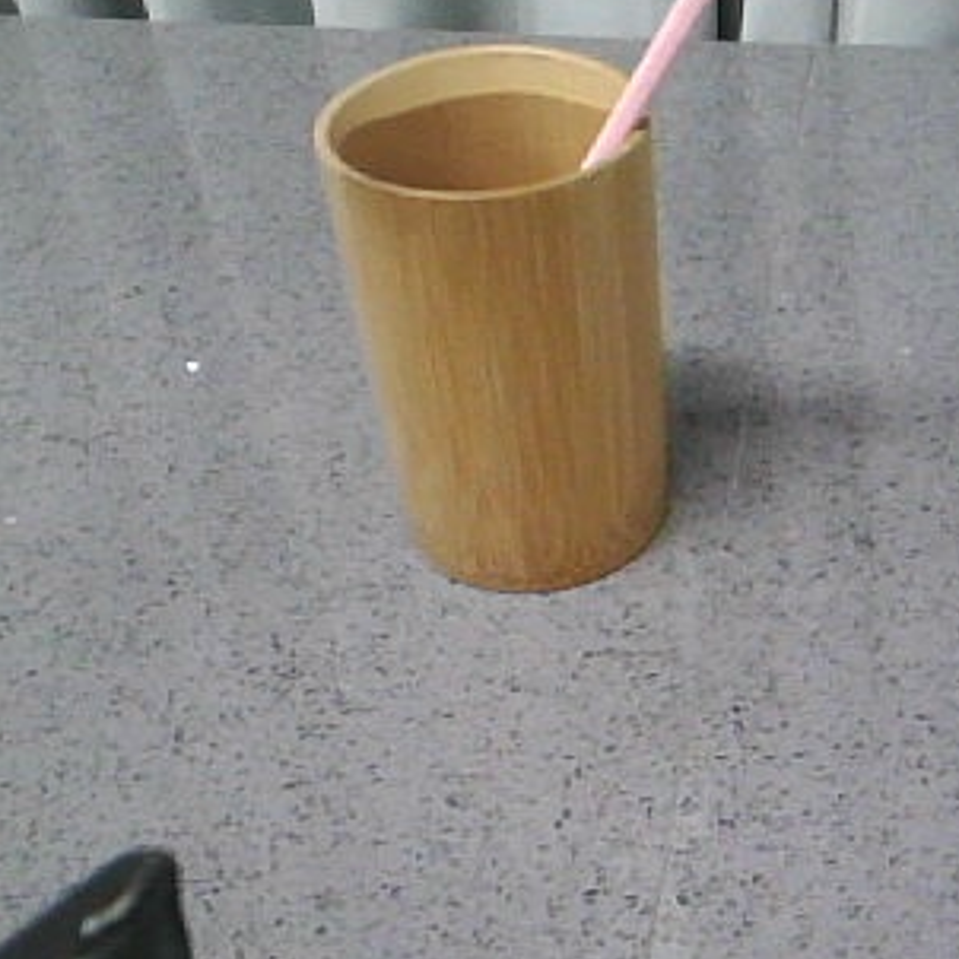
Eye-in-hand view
> What distance is the tan bamboo cylinder from the camera at? Measure in centimetres.
37.5 cm
> How long is the tan bamboo cylinder, as best you can tell? Measure in centimetres.
14.6 cm
> How far should the jaws open to grab the tan bamboo cylinder? Measure in centimetres.
7.5 cm
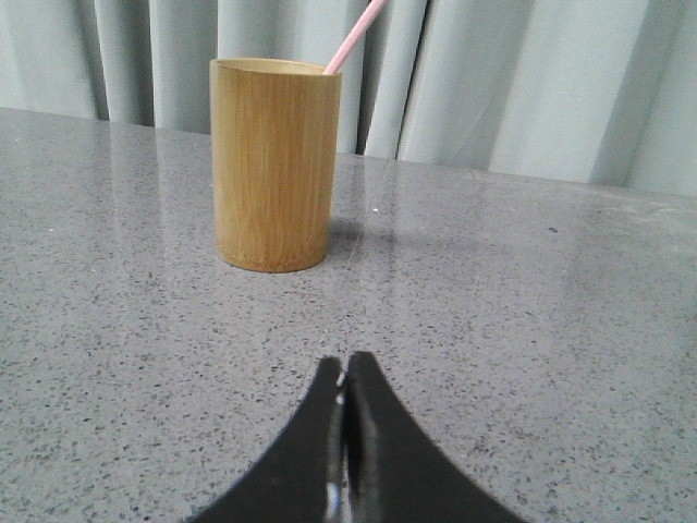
> What distance is the bamboo cup from the camera at? Measure in centimetres.
32.2 cm
> How long is the bamboo cup, as best you can tell? Measure in centimetres.
14.5 cm
> How far should the jaws open to grab the bamboo cup? Measure in centimetres.
7.6 cm
